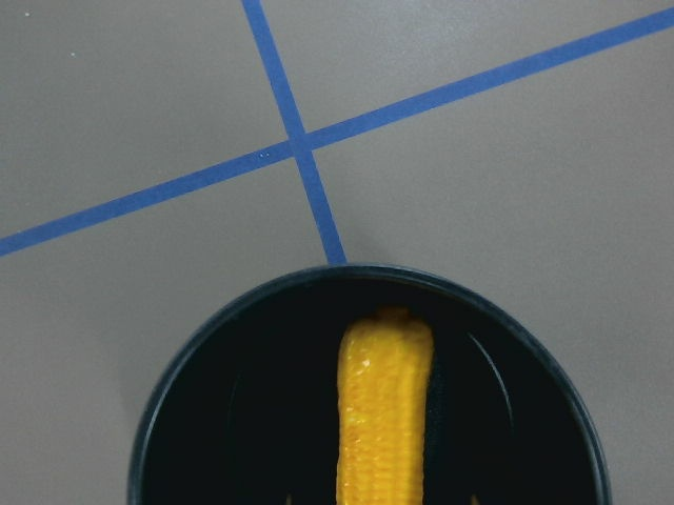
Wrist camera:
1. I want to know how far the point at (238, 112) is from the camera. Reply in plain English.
The depth of the point at (238, 112) is 10.9 inches.
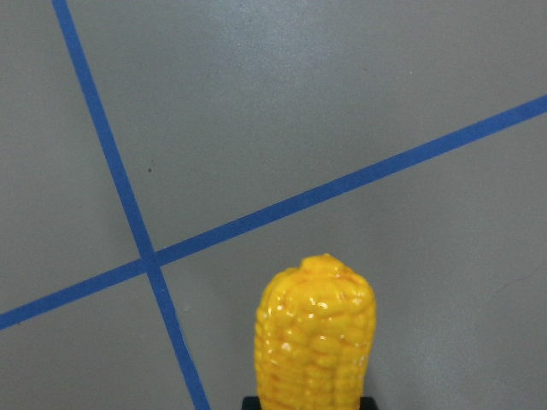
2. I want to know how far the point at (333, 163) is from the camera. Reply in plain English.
The depth of the point at (333, 163) is 10.0 inches.
